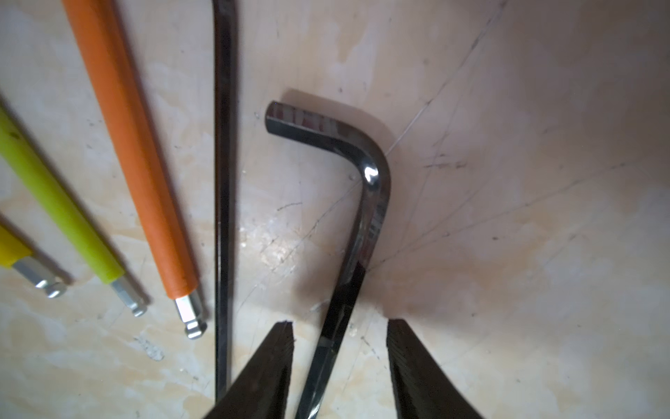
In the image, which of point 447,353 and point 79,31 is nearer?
point 79,31

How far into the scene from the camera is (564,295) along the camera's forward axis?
0.097m

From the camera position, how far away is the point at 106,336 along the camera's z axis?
116mm

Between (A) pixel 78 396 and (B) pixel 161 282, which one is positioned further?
(A) pixel 78 396

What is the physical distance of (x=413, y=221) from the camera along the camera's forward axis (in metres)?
0.092

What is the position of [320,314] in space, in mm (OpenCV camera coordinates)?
(-6, 45, 106)

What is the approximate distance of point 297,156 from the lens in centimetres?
8.8

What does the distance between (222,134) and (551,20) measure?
114 mm

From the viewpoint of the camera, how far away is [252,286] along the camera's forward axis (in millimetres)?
104

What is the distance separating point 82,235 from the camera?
0.097 meters

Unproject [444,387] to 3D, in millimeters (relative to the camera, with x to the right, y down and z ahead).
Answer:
(30, 46, 65)

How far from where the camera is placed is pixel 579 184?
85 millimetres

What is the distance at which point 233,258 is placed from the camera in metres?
0.101

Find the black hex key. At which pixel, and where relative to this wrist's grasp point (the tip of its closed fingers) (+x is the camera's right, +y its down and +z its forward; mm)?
[377, 189], offset (15, -57, -12)

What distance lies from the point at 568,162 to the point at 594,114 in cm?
1.6

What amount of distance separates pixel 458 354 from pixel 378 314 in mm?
41

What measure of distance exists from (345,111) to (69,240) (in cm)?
12.4
